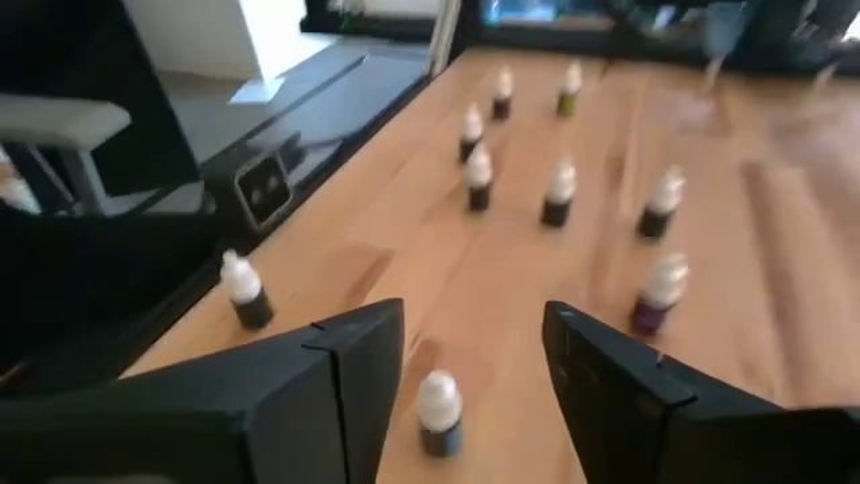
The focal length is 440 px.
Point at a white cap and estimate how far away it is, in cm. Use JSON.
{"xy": [440, 401], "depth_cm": 17.2}
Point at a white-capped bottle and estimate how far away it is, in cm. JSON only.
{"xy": [239, 277], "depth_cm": 22.5}
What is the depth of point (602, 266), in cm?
27.5
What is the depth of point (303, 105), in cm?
250.7
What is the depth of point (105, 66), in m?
1.371
